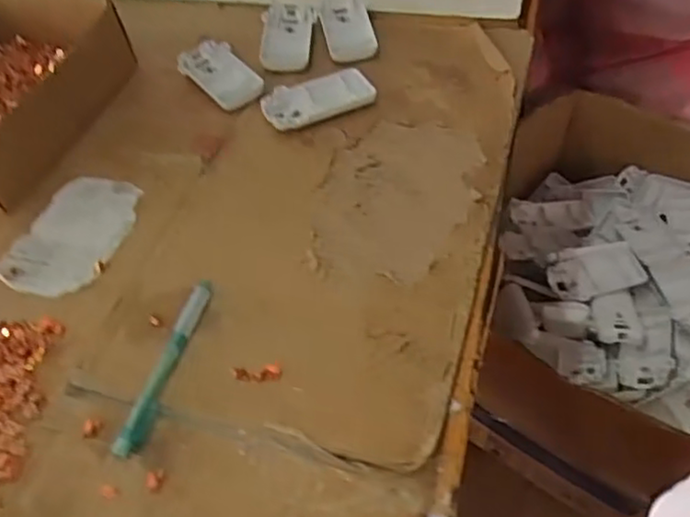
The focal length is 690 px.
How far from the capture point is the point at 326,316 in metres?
0.457

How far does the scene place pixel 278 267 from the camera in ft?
1.596

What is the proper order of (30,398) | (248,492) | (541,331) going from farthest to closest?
(541,331), (30,398), (248,492)

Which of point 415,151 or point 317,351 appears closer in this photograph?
point 317,351

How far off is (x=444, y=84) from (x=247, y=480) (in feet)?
1.249

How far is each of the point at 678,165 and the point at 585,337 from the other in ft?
0.797

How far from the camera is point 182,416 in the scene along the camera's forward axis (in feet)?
1.364

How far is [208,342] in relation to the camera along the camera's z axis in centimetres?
44.9

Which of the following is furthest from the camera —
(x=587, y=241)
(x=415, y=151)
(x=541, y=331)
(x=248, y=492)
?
(x=587, y=241)

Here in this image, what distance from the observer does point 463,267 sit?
474mm

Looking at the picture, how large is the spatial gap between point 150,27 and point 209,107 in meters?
0.158

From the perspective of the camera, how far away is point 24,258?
0.516m

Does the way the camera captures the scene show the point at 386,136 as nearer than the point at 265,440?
No

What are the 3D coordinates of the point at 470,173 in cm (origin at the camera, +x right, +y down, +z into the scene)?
(9.8, -6.6, 53.5)

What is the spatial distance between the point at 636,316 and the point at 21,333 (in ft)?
1.766

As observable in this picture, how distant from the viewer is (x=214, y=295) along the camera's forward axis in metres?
0.472

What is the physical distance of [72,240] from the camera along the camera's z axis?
52.3 cm

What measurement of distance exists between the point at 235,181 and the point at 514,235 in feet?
1.167

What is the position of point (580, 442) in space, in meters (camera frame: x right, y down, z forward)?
(0.219, 0.171, 0.638)

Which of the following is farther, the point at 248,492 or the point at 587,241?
the point at 587,241

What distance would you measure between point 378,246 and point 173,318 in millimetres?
151

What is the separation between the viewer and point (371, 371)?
42.8 cm

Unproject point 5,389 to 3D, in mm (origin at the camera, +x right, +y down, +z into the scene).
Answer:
(-217, 84, 438)
